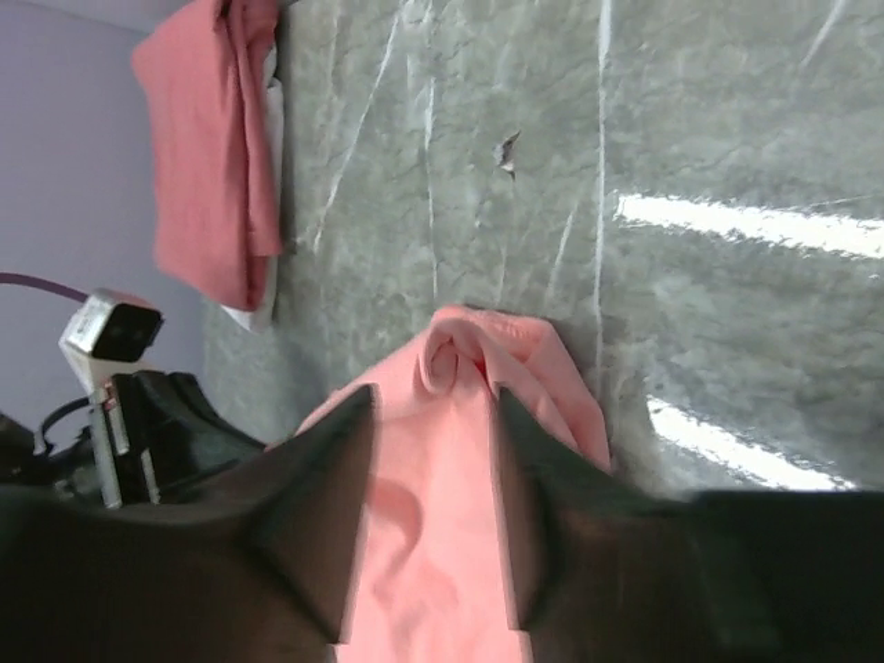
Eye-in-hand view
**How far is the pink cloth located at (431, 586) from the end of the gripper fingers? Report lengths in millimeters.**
111 mm

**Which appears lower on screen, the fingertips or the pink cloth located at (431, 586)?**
the pink cloth located at (431, 586)

